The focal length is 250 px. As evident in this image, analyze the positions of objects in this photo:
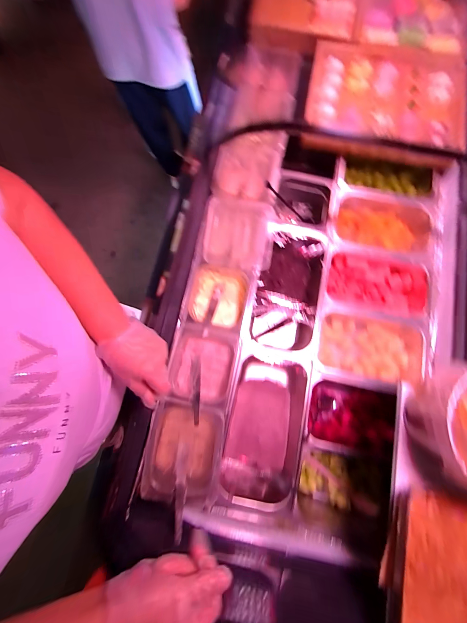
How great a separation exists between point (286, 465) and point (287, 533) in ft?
0.382

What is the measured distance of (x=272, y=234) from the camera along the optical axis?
65.2cm

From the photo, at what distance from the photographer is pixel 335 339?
2.271 feet

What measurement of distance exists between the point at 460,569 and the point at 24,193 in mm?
774

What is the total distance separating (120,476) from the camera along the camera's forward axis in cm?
58.7

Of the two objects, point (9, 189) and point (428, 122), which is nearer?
point (9, 189)

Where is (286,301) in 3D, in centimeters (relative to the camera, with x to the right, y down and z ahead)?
(12.7, -2.4, 61.0)

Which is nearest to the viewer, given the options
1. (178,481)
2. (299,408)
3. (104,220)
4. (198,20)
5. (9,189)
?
(9,189)

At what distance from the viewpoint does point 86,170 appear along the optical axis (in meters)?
1.879

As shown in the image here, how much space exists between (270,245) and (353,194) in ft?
0.930

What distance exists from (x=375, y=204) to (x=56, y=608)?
3.196 feet

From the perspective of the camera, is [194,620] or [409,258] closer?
[194,620]

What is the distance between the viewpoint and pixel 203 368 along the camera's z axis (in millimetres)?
642

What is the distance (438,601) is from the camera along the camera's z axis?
1.110ft

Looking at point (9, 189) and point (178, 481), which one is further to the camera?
point (178, 481)

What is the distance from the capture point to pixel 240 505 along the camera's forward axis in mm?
558

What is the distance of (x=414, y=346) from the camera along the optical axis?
2.006 ft

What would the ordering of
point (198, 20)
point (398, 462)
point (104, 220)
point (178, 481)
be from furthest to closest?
1. point (104, 220)
2. point (198, 20)
3. point (178, 481)
4. point (398, 462)

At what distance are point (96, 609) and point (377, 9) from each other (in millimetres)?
1451

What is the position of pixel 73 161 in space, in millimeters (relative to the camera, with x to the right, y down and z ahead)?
(-1199, -1120, 1903)

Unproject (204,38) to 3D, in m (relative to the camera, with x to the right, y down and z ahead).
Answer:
(-0.137, -1.303, 1.215)

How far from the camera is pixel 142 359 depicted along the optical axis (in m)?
0.391

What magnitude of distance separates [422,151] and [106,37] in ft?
3.312
